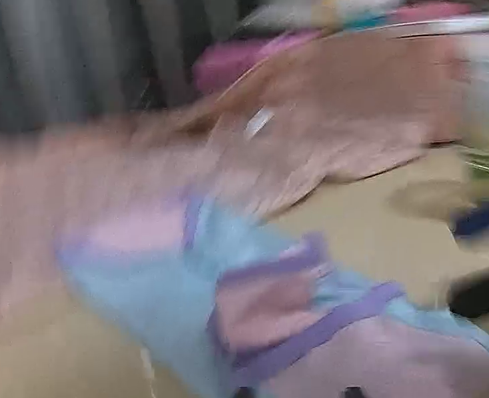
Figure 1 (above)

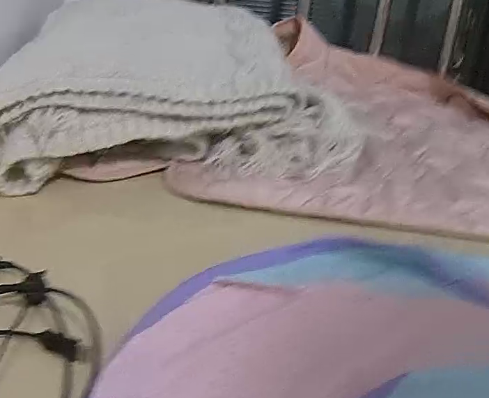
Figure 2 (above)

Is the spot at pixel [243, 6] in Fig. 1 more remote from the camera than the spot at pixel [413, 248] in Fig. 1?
Yes

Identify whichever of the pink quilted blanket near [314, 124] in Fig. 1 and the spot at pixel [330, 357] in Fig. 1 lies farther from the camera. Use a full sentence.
Looking at the pink quilted blanket near [314, 124] in Fig. 1 and the spot at pixel [330, 357] in Fig. 1, the one further back is the pink quilted blanket near [314, 124] in Fig. 1.

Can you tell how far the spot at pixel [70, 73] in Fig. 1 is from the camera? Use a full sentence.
From where the picture was taken, the spot at pixel [70, 73] in Fig. 1 is about 927 mm away.

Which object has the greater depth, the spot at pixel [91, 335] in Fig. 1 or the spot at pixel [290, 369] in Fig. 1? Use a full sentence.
Measured from the camera, the farther of the spot at pixel [91, 335] in Fig. 1 and the spot at pixel [290, 369] in Fig. 1 is the spot at pixel [91, 335] in Fig. 1.

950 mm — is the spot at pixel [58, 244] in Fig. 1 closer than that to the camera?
Yes

